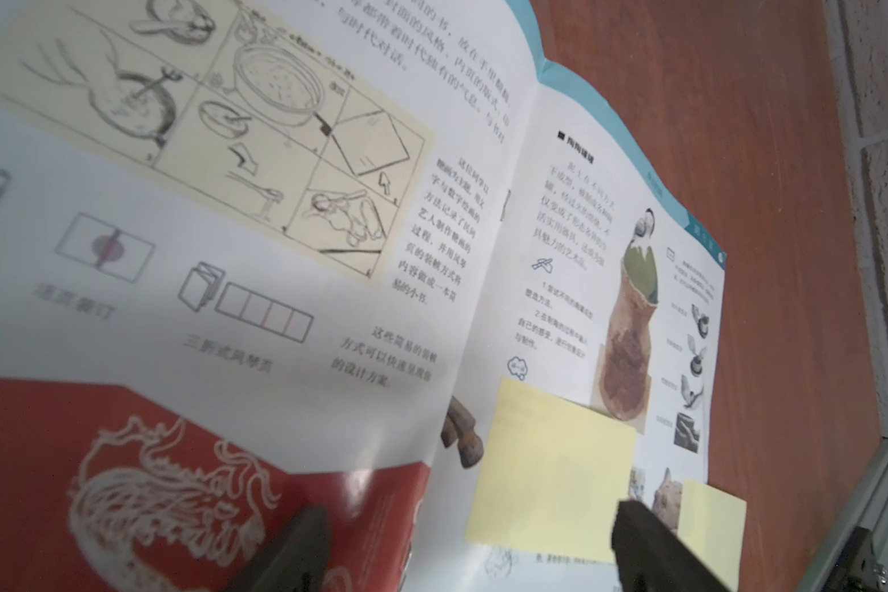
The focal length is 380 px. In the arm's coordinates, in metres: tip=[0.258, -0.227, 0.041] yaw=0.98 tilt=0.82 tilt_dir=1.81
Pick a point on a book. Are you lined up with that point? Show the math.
Book: pixel (294, 212)
Going straight down, the gripper lands at: (422, 473)
Error right in the picture ≈ -0.039 m
Error up in the picture ≈ 0.071 m
Picture right, in the arm's axes = (cos(yaw), sin(yaw)) = (cos(0.98), sin(0.98)) = (0.557, 0.830)
Picture up, in the arm's axes = (-sin(yaw), cos(yaw)) = (-0.830, 0.557)
Move = error right × picture right + error up × picture up = -0.039 × (0.557, 0.830) + 0.071 × (-0.830, 0.557) = (-0.081, 0.007) m
New position = tip + move = (0.258, -0.227) + (-0.081, 0.007) = (0.177, -0.220) m
Distance to move = √((-0.081)² + 0.007²) = 0.081 m
Lined up (within 0.02 m)? 0.081 ≥ 0.02, so no
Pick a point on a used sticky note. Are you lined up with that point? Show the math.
Used sticky note: pixel (561, 452)
Going straight down, the gripper lands at: (422, 473)
Error right in the picture ≈ 0.060 m
Error up in the picture ≈ -0.004 m
Picture right, in the arm's axes = (cos(yaw), sin(yaw)) = (cos(0.98), sin(0.98)) = (0.557, 0.830)
Picture up, in the arm's axes = (-sin(yaw), cos(yaw)) = (-0.830, 0.557)
Move = error right × picture right + error up × picture up = 0.060 × (0.557, 0.830) + (-0.004) × (-0.830, 0.557) = (0.037, 0.048) m
New position = tip + move = (0.258, -0.227) + (0.037, 0.048) = (0.295, -0.179) m
Distance to move = √(0.037² + 0.048²) = 0.061 m
Lined up (within 0.02 m)? 0.061 ≥ 0.02, so no
